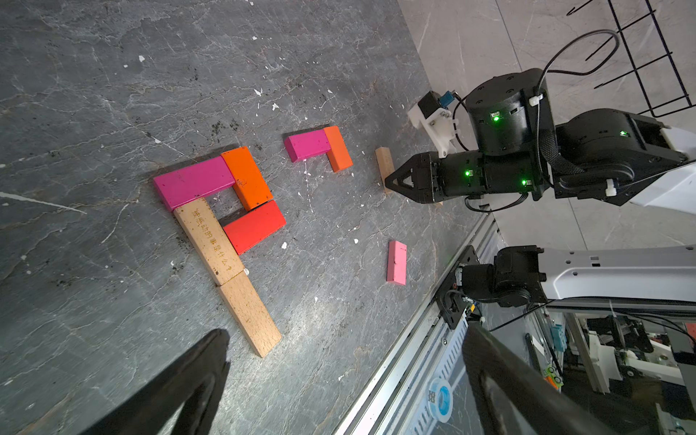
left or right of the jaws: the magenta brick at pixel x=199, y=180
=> left
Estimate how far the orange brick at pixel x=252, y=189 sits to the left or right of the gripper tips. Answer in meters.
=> left by 0.097 meters
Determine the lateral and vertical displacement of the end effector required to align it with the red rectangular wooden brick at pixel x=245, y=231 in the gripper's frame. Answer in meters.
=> left by 0.099 meters, down by 0.038 meters
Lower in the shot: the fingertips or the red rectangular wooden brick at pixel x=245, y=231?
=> the fingertips
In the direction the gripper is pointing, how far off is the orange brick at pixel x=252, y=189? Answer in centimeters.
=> 17.0 centimeters
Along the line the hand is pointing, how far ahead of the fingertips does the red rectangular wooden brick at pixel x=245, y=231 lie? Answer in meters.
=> 0.139 meters
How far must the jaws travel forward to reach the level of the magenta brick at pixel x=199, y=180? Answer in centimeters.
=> 14.5 centimeters
